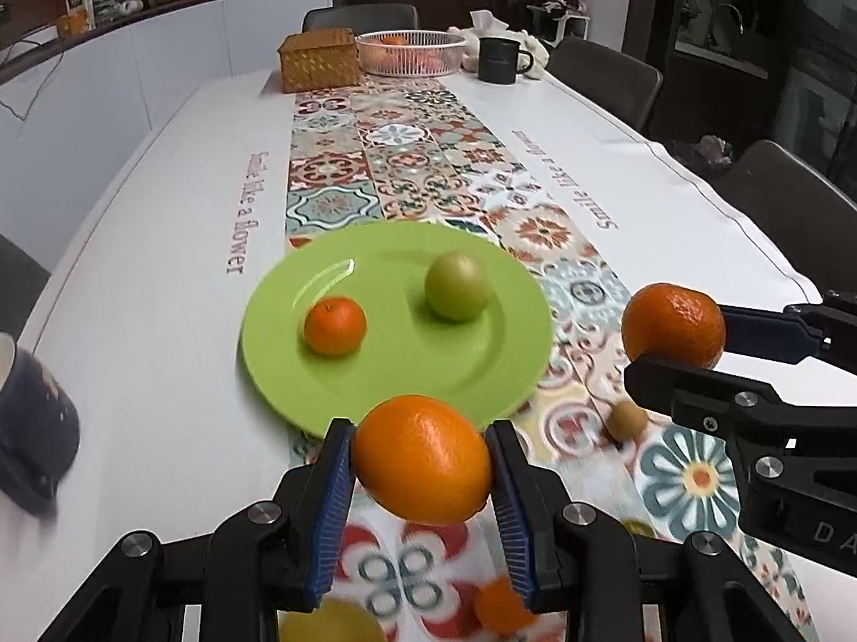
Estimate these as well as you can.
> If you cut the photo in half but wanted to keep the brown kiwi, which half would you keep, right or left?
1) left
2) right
2
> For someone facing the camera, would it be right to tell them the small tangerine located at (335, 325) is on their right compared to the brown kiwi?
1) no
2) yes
2
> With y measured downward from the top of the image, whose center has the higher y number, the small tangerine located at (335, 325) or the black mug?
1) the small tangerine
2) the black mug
1
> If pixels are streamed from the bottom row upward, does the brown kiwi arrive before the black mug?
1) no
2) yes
2
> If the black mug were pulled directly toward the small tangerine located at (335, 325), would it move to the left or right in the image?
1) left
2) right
1
